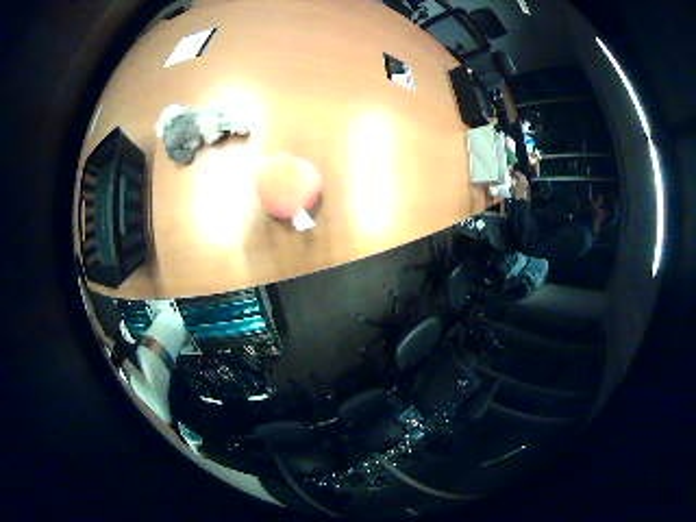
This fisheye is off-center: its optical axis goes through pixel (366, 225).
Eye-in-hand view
Depth reading at the surface at (349, 303) (centimetres)? Answer: In this image, the depth of the surface at (349, 303) is roughly 132.2 cm.
Where along the depth axis is the surface at (318, 296), counting from the camera (centimetres)? Answer: The depth of the surface at (318, 296) is 117.7 cm.
Along the viewing direction, how far away is the surface at (253, 107) (centimetres)? Answer: The surface at (253, 107) appears at a camera distance of 27.9 cm.
